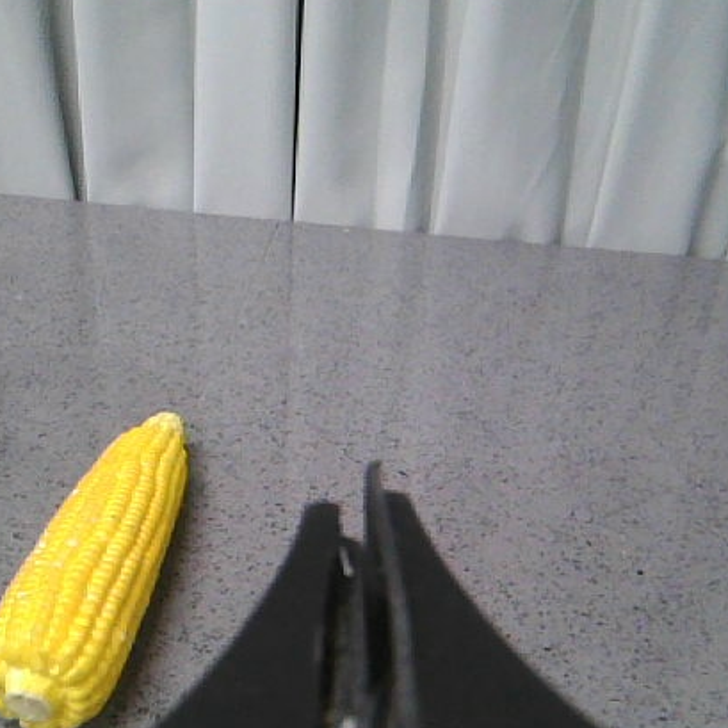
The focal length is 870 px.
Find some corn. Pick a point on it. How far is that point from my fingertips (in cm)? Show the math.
Where the fingertips would meet: pixel (366, 567), depth ≈ 11.7 cm
Corn: pixel (54, 648), depth ≈ 30.5 cm
Ahead = object depth - fingertip depth = 30.5 - 11.7 = 18.8 cm
Right of the fingertips ≈ -10.3 cm
Down from the fingertips ≈ 7.9 cm
Distance = √(ahead² + right² + down²) = √(18.8² + (-10.3)² + 7.9²) = 22.8 cm
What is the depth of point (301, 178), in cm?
79.2
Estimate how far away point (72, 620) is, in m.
0.315
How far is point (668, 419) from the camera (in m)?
0.551
